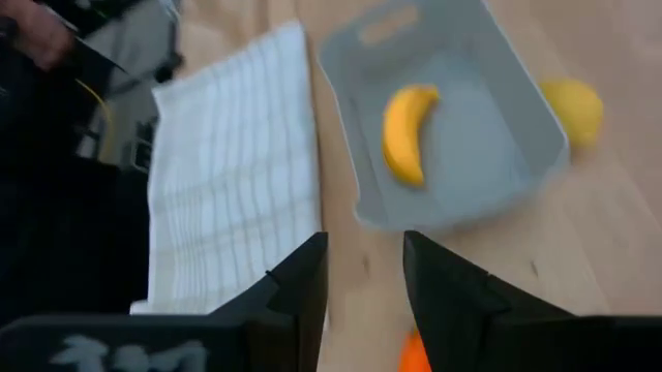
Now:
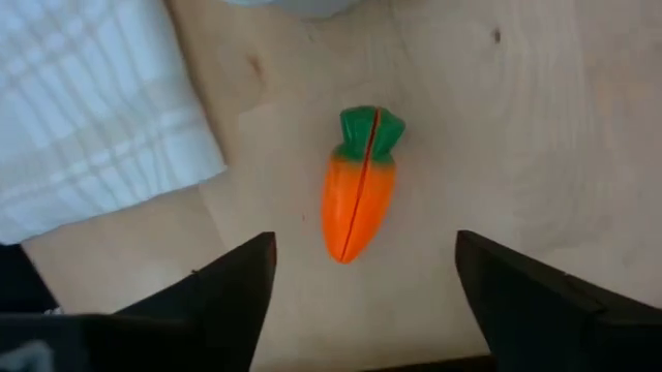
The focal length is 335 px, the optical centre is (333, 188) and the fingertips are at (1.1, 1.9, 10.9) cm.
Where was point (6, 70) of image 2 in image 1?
[217, 241]
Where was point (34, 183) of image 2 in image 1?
[194, 311]
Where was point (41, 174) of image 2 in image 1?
[204, 305]
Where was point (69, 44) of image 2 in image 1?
[260, 235]
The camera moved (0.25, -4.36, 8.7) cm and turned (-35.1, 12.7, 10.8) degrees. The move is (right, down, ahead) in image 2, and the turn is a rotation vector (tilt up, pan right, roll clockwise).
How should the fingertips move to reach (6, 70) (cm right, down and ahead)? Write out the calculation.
Match in image 1: (217, 241)
Lens distortion: small
Without the rotation = (217, 241) rotated by (35.1, -12.7, -10.8) degrees = (103, 53)
Disparity in x = 103 − 6 = 97 px
Pixels from centre = 103 − 333 = -230 px
Depth = (focal length × move right − pixels from centre × move ahead) ÷ disparity = (335 × 0.25 − (-230) × 8.7) ÷ 97 = (83.75 − (-2001)) ÷ 97 = 2084.75 ÷ 97 = 21.5 cm
Right of the camera ≈ -21.2 cm
Down from the camera ≈ -7.6 cm
From the fingertips = (right, down, depth) − fingertips = (-21.2, -7.6, 21.5) − (1.1, 1.9, 10.9) = (-22.3, -9.5, 10.6) cm
Is that point where the fingertips would close? no
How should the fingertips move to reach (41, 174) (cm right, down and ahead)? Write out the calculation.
Match in image 1: (204, 305)
Lens distortion: small
Without the rotation = (204, 305) rotated by (35.1, -12.7, -10.8) degrees = (123, 126)
Disparity in x = 123 − 41 = 82 px
Pixels from centre = 123 − 333 = -210 px
Depth = (focal length × move right − pixels from centre × move ahead) ÷ disparity = (335 × 0.25 − (-210) × 8.7) ÷ 82 = (83.75 − (-1827)) ÷ 82 = 1910.75 ÷ 82 = 23.3 cm
Right of the camera ≈ -20.5 cm
Down from the camera ≈ -1.0 cm
From the fingertips = (right, down, depth) − fingertips = (-20.5, -1.0, 23.3) − (1.1, 1.9, 10.9) = (-21.6, -2.9, 12.4) cm
Is that point where the fingertips would close? no
